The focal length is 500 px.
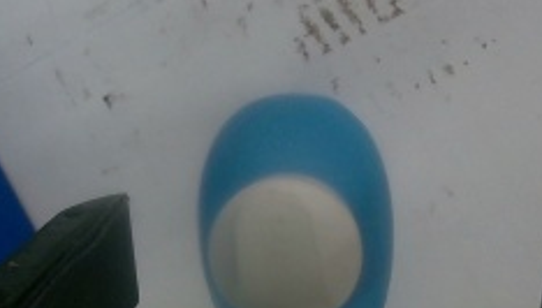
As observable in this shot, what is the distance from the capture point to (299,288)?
0.338 ft

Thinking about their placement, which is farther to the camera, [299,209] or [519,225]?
[519,225]

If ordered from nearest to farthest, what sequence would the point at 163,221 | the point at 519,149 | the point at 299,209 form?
the point at 299,209
the point at 519,149
the point at 163,221

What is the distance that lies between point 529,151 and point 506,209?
0.115ft

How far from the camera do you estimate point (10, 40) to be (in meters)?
0.305

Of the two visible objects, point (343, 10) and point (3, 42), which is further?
point (3, 42)

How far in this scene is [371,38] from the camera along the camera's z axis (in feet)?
0.929

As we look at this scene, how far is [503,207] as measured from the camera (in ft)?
0.925

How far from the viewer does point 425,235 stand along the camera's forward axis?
288 mm

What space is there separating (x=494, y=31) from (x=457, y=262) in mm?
132

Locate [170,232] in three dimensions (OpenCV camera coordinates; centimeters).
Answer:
(-6.0, 4.8, 30.3)

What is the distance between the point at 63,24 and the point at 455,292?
0.912 ft

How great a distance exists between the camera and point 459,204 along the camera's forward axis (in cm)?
28.5

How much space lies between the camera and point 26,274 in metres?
0.069

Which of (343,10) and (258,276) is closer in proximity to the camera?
(258,276)

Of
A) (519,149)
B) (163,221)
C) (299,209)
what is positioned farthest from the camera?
(163,221)

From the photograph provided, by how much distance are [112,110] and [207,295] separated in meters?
0.125

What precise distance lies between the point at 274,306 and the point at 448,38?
0.727ft

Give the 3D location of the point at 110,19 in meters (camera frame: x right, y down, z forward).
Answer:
(-0.092, -0.077, 0.298)

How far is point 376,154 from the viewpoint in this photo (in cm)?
28.3

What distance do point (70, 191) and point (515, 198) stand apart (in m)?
0.262

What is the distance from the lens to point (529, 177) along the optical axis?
10.99 inches

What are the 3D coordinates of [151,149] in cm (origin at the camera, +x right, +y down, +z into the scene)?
(-7.0, -0.2, 30.1)
